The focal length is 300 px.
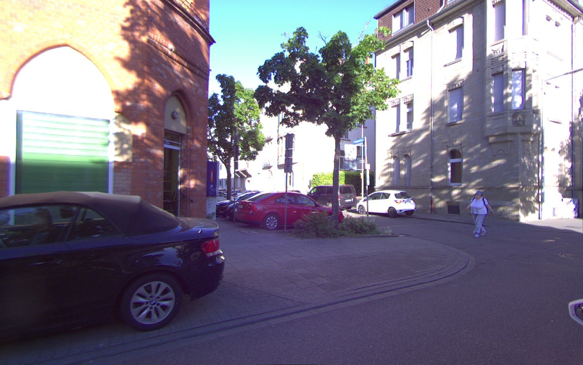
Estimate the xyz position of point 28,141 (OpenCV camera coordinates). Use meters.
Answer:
(-14.55, -2.28, 16.38)

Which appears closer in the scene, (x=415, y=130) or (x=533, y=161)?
(x=533, y=161)

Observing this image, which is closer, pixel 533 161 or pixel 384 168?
pixel 533 161

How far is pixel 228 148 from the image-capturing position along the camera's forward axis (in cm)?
2142

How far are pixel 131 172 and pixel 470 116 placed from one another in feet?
57.4

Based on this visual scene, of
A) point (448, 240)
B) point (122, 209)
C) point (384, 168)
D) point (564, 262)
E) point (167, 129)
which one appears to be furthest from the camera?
point (384, 168)

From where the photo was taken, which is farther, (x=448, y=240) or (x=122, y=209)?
(x=448, y=240)

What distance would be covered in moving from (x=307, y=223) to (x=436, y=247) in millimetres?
3828

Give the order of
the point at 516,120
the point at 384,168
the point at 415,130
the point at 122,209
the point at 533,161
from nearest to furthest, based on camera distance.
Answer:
the point at 122,209, the point at 516,120, the point at 533,161, the point at 415,130, the point at 384,168

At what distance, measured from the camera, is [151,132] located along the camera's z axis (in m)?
6.78

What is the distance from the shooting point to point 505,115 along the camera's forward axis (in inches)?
594

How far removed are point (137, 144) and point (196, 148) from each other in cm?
215

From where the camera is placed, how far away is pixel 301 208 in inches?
461

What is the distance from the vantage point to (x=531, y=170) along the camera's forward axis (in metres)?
15.9

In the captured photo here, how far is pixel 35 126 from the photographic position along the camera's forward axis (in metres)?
16.3

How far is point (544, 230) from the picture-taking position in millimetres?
11358

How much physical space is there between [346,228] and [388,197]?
320 inches

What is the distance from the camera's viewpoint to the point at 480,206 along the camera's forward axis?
35.3ft

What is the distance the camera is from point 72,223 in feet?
9.65

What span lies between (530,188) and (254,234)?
15.4 metres

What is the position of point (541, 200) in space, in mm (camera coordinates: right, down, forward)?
(13554, 839, 16346)

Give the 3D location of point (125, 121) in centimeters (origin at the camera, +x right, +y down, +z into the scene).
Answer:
(-361, -130, 643)

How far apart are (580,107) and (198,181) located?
24.2 metres
